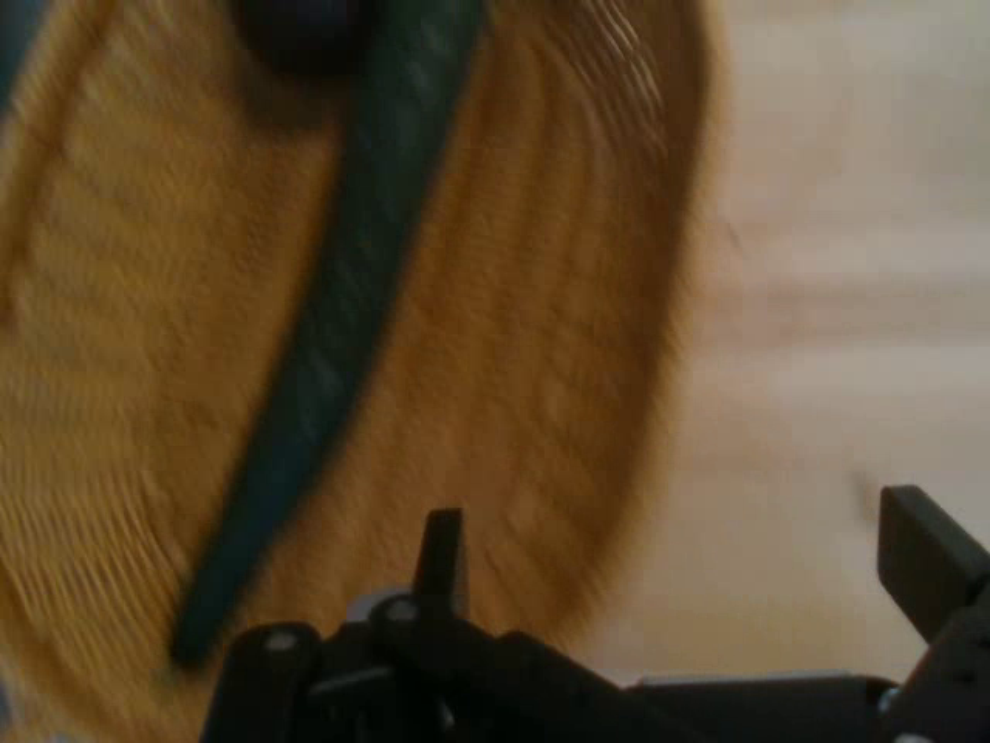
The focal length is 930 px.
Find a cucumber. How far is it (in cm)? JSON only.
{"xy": [364, 294], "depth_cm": 35.4}
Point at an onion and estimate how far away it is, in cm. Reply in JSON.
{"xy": [294, 25], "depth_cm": 36.7}
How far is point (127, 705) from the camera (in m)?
0.348
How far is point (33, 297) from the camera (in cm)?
37.5
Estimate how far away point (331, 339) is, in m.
0.351
